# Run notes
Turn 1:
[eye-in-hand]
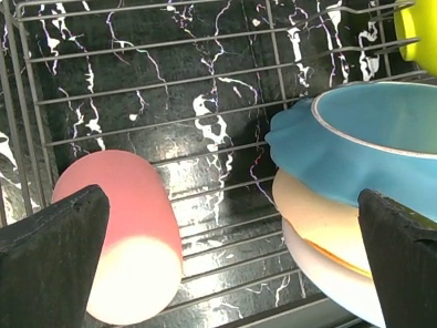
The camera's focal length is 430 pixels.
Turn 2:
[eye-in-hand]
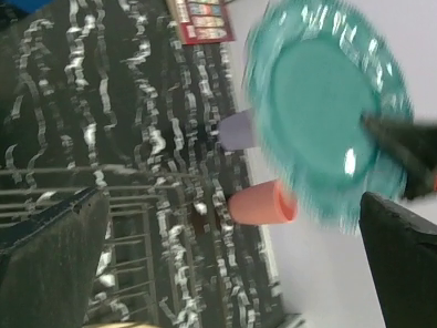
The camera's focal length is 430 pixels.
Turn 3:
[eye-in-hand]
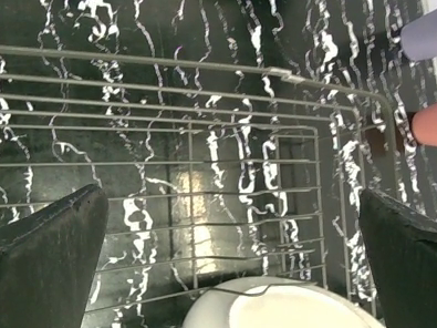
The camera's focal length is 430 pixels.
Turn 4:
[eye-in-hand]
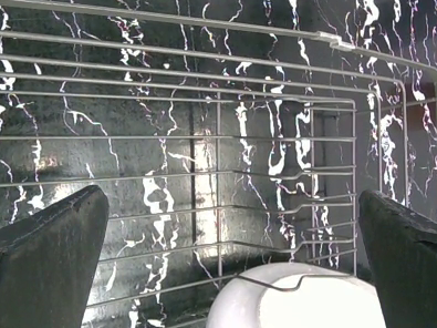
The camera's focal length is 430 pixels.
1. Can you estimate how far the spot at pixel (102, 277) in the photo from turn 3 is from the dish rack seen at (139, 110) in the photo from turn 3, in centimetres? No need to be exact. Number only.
16
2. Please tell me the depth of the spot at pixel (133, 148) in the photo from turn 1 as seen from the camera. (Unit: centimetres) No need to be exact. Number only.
35
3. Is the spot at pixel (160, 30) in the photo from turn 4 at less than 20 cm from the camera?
No
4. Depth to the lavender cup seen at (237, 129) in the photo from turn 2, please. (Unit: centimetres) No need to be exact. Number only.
78
